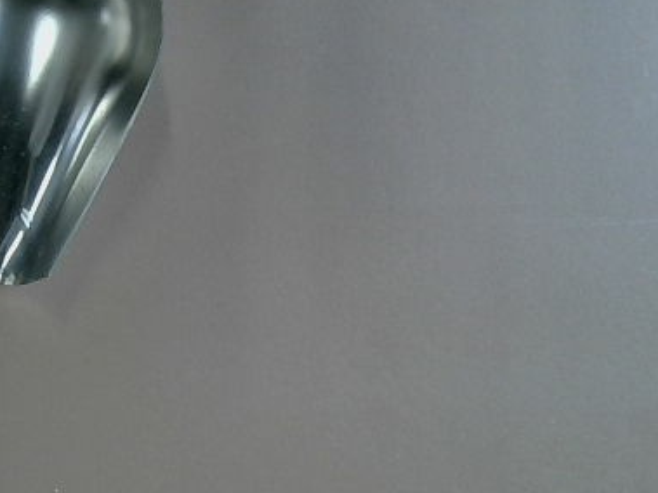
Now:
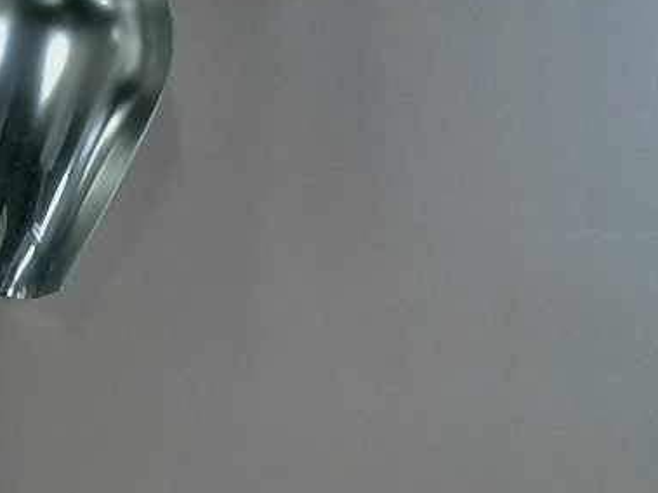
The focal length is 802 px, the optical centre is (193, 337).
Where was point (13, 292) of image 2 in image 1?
[1, 278]
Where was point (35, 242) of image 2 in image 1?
[24, 227]
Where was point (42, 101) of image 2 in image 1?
[30, 85]
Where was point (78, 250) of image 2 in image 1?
[67, 236]
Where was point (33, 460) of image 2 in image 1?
[22, 448]
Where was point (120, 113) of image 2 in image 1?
[109, 98]
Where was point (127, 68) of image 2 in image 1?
[116, 52]
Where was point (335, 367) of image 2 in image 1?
[326, 354]
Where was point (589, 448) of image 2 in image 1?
[579, 436]
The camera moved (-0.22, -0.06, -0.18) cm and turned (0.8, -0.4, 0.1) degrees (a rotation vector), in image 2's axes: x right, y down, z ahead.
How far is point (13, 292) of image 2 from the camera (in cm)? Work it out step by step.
Match in image 1: (1, 278)
Lens distortion: small
Without the rotation = (1, 278) rotated by (-0.8, 0.4, -0.1) degrees = (7, 290)
Disparity in x = 7 - 13 = -6 px, too small to triangulate
Depth by eye: about 31.8 cm
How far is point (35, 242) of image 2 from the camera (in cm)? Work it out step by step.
Match in image 1: (24, 227)
Lens distortion: small
Without the rotation = (24, 227) rotated by (-0.8, 0.4, -0.1) degrees = (30, 239)
Disparity in x = 30 - 35 = -5 px, too small to triangulate
Depth by eye: about 31.3 cm
